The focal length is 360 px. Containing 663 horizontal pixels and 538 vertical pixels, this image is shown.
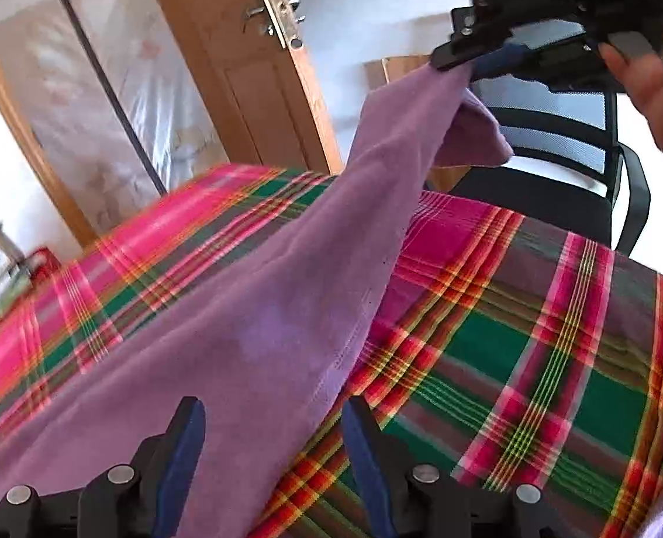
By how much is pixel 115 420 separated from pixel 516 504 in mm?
200

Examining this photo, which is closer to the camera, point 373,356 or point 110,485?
point 110,485

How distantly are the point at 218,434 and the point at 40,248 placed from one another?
120.3 centimetres

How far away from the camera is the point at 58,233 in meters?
0.99

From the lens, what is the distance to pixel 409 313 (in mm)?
195

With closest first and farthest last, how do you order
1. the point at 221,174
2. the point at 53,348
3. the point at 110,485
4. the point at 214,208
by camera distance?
the point at 110,485
the point at 53,348
the point at 214,208
the point at 221,174

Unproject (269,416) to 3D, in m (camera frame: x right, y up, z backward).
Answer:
(-0.028, -0.069, -0.156)

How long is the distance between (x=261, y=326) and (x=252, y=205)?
0.20 metres

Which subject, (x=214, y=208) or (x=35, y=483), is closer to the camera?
(x=35, y=483)

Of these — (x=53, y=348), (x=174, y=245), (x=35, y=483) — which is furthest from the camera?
(x=174, y=245)

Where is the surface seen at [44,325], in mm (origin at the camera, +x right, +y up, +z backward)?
(-305, -53, -291)

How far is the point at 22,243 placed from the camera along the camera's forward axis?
88.5cm

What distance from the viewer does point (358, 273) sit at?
19.4 centimetres

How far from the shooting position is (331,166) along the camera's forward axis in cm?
87.5

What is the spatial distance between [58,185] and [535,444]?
1362mm

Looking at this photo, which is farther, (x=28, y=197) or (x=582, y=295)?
(x=28, y=197)

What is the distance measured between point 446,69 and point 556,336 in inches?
6.45

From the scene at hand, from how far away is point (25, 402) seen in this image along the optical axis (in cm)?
20.3

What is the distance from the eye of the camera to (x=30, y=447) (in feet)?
0.51

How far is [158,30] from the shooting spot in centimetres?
126.2

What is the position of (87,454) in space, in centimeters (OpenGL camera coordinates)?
(-13.6, -10.4, -14.8)

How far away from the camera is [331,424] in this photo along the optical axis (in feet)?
0.50

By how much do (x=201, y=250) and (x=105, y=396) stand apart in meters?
0.17
